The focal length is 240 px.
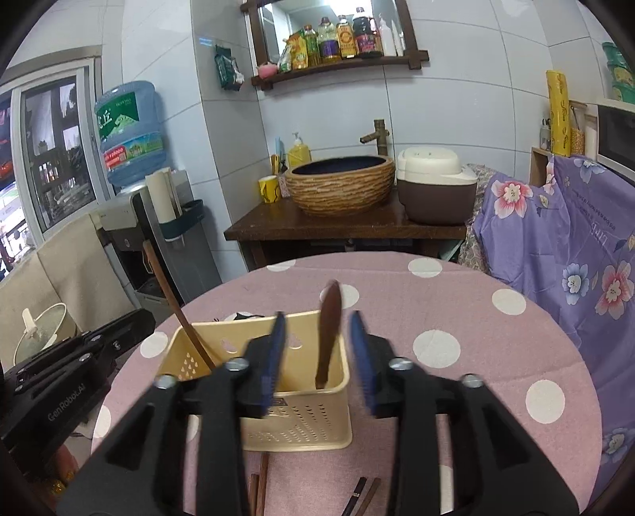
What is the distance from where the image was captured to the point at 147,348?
0.360 meters

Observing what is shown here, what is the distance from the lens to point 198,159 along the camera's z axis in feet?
2.517

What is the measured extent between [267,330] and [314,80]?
1.062m

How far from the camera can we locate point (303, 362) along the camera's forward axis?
20.5 cm

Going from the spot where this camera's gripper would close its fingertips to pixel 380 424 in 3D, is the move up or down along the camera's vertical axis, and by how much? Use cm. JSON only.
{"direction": "down", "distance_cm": 15.1}

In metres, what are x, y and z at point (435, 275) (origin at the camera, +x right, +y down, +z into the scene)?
(0.224, 0.036, 0.429)

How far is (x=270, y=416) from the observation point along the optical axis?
0.144m

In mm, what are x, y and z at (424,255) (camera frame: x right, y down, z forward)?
(315, -3, 678)

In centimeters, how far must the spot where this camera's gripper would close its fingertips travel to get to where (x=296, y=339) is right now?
7.4

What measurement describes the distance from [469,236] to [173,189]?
89.5 centimetres

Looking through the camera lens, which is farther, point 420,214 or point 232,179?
point 232,179

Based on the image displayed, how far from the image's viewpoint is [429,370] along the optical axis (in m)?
0.266

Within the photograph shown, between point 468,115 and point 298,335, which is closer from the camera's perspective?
point 298,335

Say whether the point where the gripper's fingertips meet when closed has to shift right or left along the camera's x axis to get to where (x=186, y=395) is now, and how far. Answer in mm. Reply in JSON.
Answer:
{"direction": "left", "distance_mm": 44}

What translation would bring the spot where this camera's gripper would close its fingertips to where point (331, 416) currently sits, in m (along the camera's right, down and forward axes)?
(0.009, 0.080, 0.020)

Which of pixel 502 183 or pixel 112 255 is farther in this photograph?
pixel 112 255

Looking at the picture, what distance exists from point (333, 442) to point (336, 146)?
1.050 metres

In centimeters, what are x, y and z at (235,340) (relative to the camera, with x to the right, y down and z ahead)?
(-7.1, 7.2, 19.3)

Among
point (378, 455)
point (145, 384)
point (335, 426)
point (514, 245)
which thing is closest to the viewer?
point (335, 426)

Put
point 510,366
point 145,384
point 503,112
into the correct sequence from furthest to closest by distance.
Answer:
1. point 503,112
2. point 145,384
3. point 510,366

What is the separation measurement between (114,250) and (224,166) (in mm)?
601

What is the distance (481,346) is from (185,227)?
0.839 meters

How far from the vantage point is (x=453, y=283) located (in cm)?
39.7

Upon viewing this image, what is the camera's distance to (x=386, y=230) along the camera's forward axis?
64.8 centimetres

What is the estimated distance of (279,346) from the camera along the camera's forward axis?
9.3cm

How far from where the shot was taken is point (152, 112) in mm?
621

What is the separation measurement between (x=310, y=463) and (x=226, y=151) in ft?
3.075
